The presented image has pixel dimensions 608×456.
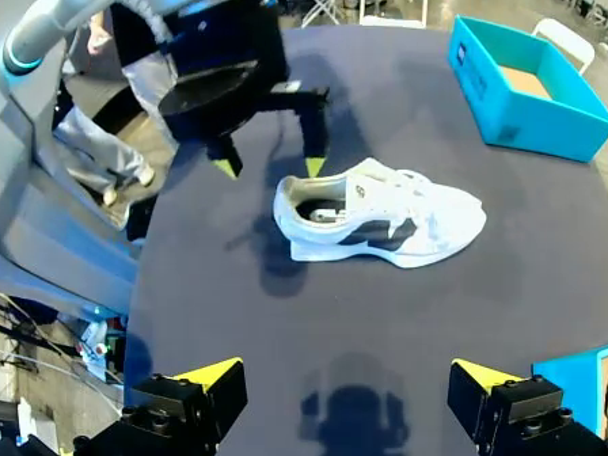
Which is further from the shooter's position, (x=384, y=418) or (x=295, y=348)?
(x=295, y=348)

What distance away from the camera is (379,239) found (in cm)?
34.4

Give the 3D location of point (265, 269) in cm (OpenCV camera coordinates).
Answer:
(-5.7, 6.0, 41.4)

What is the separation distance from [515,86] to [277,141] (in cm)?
63.1

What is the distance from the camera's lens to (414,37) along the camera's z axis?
0.698 metres

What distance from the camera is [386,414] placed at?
290mm

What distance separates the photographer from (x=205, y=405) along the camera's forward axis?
0.074 m

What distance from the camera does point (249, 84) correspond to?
158 millimetres

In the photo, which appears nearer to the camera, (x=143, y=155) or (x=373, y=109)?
(x=373, y=109)

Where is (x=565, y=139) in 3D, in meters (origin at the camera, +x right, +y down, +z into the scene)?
(0.505, -0.203, 0.373)

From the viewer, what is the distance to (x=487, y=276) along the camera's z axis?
1.137ft

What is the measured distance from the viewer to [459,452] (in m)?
0.241

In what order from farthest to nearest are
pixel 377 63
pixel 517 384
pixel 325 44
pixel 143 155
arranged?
1. pixel 143 155
2. pixel 325 44
3. pixel 377 63
4. pixel 517 384

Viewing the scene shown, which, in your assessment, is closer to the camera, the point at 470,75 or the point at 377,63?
the point at 470,75

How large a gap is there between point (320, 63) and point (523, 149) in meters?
0.528

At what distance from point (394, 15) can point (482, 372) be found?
10.904ft

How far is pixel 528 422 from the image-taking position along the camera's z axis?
0.047 m

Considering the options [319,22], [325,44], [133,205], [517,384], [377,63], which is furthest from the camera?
[319,22]

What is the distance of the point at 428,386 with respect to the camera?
0.296 metres

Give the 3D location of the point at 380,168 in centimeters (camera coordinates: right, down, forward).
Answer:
(9.3, -7.5, 34.1)

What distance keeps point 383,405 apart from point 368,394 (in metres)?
0.024

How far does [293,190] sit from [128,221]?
1.040 metres

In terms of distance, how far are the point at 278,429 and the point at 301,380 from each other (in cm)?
7.7
